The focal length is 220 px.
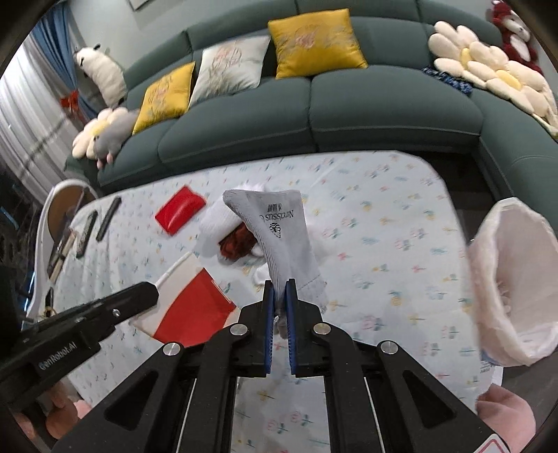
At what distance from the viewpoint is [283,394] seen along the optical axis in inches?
7.44

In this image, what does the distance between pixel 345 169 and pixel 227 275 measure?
25.5 centimetres

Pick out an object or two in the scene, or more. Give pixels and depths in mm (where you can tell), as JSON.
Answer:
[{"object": "cup", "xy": [195, 303], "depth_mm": 170}, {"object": "table", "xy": [384, 195], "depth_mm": 297}, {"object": "dark green sofa", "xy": [349, 105], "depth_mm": 600}, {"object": "grey sock", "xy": [283, 240], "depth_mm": 129}, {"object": "pale pink bag", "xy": [513, 279]}]

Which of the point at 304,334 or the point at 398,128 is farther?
the point at 398,128

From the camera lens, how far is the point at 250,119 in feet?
2.329

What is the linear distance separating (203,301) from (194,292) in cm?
1.3

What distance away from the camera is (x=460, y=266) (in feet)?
0.671

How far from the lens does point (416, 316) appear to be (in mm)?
196

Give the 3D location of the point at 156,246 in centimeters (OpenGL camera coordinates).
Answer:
(-23.6, -2.4, -36.4)

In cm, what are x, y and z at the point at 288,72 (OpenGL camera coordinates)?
(3.9, 76.4, -81.3)

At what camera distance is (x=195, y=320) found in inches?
6.53

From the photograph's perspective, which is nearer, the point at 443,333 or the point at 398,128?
the point at 443,333

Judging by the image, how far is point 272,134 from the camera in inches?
28.32

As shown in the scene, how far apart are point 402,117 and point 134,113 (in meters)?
1.514

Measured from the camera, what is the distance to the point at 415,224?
0.257 m

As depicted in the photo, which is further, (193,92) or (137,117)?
(137,117)

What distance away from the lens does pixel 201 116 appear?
2.668ft

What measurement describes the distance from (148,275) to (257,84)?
89.9 cm
